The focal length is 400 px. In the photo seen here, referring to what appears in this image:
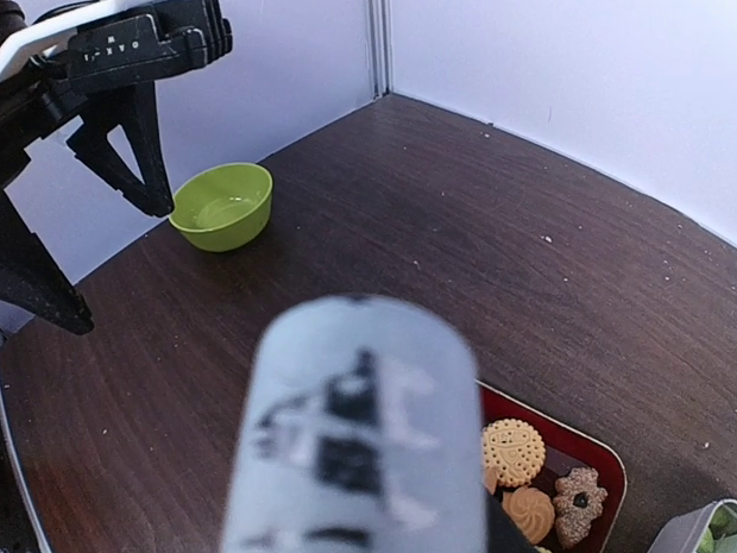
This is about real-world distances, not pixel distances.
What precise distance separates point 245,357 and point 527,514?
0.241m

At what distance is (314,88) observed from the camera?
22.87 inches

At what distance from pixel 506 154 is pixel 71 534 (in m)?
0.620

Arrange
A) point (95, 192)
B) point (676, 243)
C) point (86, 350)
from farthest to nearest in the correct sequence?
point (95, 192) → point (676, 243) → point (86, 350)

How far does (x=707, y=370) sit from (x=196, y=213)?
538 millimetres

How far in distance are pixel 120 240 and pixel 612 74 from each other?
656 mm

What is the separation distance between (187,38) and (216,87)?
44.1 cm

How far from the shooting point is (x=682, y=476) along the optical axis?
0.212 m

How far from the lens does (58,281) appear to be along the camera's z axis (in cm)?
12.2

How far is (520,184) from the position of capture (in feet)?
1.468

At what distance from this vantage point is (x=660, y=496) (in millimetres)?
207

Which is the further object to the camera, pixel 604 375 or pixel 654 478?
pixel 604 375

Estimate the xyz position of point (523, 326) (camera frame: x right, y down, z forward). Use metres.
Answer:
(0.129, 0.042, 0.319)

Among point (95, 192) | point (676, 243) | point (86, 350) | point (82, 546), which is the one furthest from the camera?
point (95, 192)

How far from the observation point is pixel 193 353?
1.051 feet

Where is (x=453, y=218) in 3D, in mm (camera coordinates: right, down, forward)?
(89, -61, 413)

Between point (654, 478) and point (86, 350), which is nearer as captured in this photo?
point (654, 478)

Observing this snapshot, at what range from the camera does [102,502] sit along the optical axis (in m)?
0.230

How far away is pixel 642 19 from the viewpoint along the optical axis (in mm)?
324

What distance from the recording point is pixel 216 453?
10.29 inches

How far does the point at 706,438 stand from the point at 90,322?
0.413 meters

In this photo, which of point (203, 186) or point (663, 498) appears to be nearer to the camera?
point (663, 498)

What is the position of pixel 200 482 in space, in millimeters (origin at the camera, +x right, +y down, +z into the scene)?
(-121, 147, 246)
